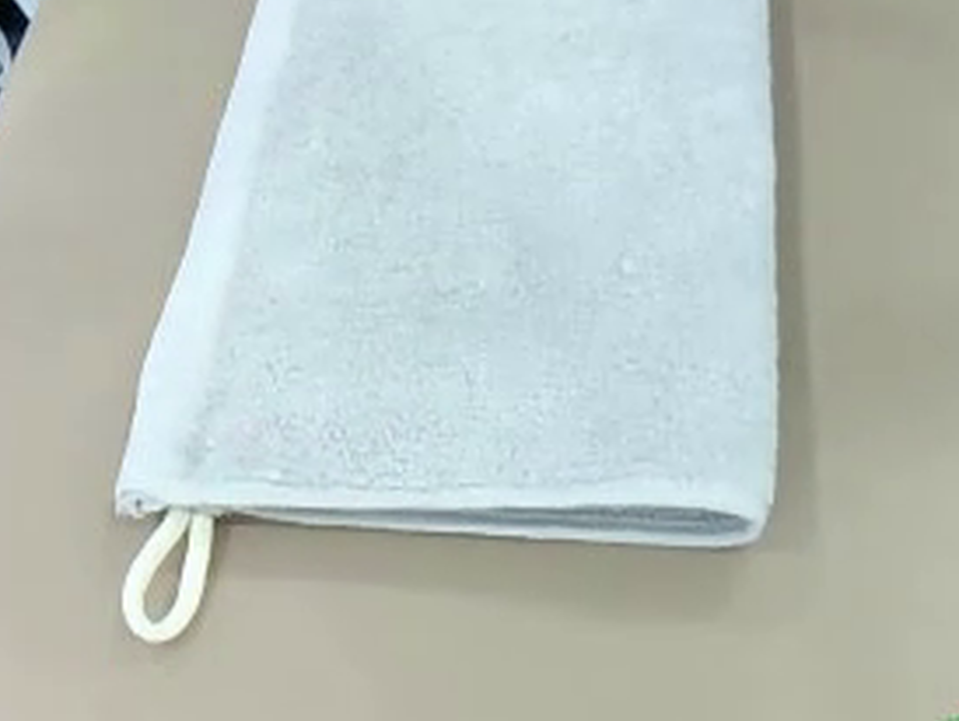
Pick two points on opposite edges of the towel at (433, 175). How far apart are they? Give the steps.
True span ≈ 17.6 cm
Opposite edges: (208, 180), (772, 169)
Apparent span = √((772 − 208)² + (180 − 169)²) = 564 px
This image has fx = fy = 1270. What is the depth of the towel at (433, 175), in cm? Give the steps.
Distance from the camera = focal length × true span / apparent span = 1270 × 17.6 / 564 = 39.6 cm
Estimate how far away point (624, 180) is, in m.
0.382
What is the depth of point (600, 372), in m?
0.351
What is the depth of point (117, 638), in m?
0.319
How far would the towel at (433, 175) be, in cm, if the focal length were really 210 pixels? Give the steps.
Distance from the camera = focal length × true span / apparent span = 210 × 17.6 / 564 = 6.6 cm
